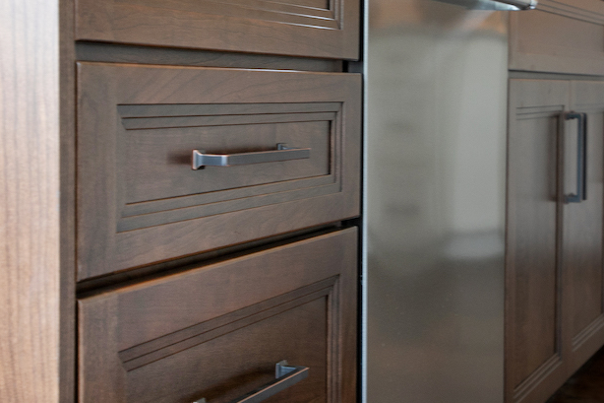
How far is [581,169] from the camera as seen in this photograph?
74.7 inches

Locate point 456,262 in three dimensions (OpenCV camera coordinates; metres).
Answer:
(0.24, 0.09, 1.36)

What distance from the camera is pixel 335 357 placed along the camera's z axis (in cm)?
107

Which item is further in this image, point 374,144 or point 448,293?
point 448,293

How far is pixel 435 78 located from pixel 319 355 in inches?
17.9

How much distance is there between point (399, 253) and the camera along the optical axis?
1.20 metres

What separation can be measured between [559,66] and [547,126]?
139 millimetres

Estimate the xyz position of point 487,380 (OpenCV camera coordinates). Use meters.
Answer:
(0.31, 0.30, 1.51)

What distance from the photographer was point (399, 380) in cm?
121

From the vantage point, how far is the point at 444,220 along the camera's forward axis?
1.31 m

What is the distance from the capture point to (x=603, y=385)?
2.16m

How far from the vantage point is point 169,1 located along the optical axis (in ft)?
2.58

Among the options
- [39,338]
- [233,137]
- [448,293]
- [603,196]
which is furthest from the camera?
[603,196]

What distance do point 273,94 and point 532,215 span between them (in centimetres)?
90

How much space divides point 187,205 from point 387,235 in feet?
1.32

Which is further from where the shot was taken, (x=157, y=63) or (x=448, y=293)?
(x=448, y=293)

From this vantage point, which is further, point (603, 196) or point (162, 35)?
point (603, 196)

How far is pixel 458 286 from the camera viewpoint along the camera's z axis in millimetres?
1373

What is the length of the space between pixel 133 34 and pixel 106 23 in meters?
0.03

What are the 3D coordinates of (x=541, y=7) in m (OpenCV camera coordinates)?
(0.47, -0.38, 1.70)

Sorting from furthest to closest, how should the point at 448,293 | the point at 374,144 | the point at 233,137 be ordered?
the point at 448,293, the point at 374,144, the point at 233,137

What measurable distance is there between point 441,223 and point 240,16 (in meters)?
0.55

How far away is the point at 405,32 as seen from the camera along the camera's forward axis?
1.19 metres
